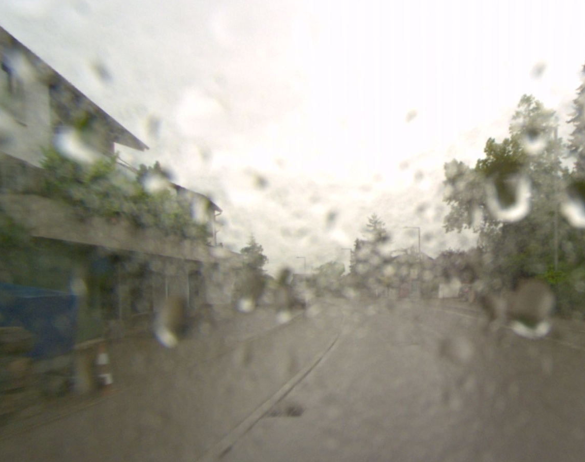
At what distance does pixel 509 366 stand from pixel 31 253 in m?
10.0

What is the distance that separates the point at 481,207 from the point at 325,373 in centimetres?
1581

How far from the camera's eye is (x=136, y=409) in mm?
7252

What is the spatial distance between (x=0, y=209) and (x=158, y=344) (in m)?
4.86

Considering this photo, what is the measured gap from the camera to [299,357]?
11.9 meters

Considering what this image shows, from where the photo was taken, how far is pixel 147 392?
27.4 feet

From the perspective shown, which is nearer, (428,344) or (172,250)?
(428,344)

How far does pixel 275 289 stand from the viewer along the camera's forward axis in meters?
33.9

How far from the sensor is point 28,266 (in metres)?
11.5

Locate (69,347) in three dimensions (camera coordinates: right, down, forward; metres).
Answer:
(-3.29, 1.87, 8.24)

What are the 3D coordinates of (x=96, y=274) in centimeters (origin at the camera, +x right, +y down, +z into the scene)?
(-503, 129, 1459)

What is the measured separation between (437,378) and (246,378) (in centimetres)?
366

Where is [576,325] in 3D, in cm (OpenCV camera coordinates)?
(989, 318, 1429)

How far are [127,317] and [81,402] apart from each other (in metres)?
12.7

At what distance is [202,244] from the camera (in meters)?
23.1

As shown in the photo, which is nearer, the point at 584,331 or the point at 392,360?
the point at 392,360

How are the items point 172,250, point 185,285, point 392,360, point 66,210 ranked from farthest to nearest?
point 185,285, point 172,250, point 66,210, point 392,360

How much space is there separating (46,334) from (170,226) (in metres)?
10.8

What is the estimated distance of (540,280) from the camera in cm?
1821

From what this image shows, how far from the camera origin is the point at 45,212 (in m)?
11.7

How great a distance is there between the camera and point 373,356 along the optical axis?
446 inches

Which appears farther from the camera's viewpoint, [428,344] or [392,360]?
[428,344]

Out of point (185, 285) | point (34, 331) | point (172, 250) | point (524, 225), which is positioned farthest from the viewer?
point (185, 285)
